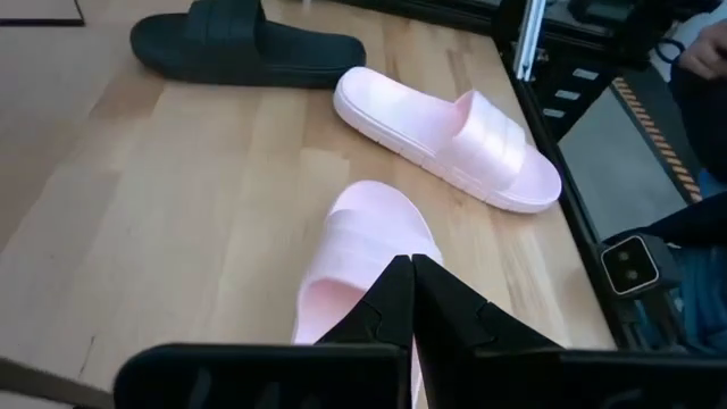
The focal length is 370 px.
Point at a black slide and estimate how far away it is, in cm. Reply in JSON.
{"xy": [216, 44], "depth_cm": 34.6}
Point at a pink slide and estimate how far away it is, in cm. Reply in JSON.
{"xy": [456, 136], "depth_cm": 34.0}
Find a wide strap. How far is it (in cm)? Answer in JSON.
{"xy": [483, 155], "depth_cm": 34.1}
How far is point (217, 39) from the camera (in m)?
0.34
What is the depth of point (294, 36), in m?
0.40
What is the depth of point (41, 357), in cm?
21.5
